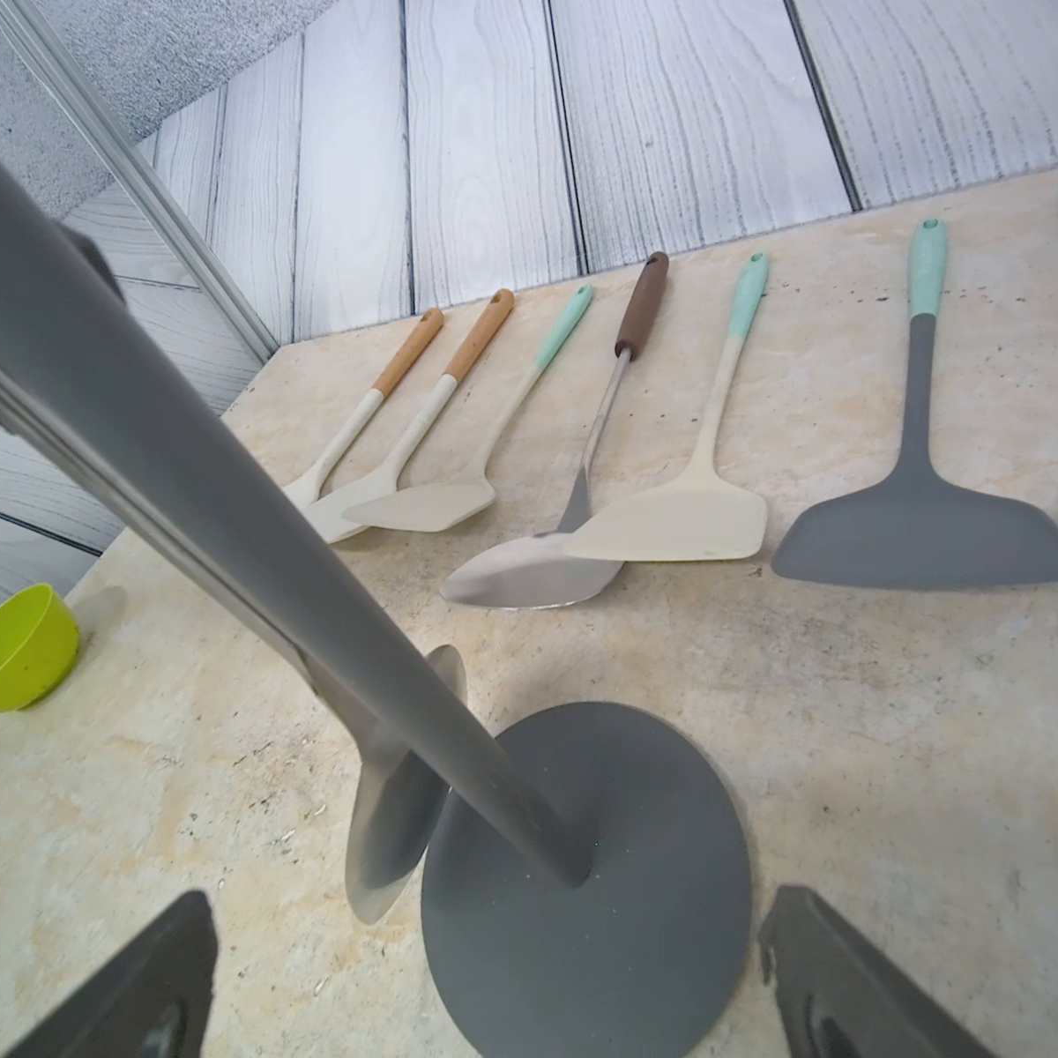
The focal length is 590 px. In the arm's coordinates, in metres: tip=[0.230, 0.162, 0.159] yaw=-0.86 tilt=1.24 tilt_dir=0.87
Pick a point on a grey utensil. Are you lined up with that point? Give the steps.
Grey utensil: at (917, 531)
Where the gripper would land, going straight down: (686, 1029)
Offset right in the image: about 0.126 m
Offset up in the image: about 0.143 m
Image right, in the arm's axes = (cos(yaw), sin(yaw)) = (cos(-0.86), sin(-0.86)) = (0.652, -0.758)
Image up, in the arm's axes = (-sin(yaw), cos(yaw)) = (0.758, 0.652)
Move = offset right * image right + offset up * image up = 0.126 * (0.652, -0.758) + 0.143 * (0.758, 0.652) = (0.191, -0.002) m
New position = tip + move = (0.230, 0.162) + (0.191, -0.002) = (0.421, 0.160) m
Length of the move = sqrt(0.191^2 + (-0.002)^2) = 0.191 m
Lined up (within 0.02 m)? 0.191 >= 0.02, so no
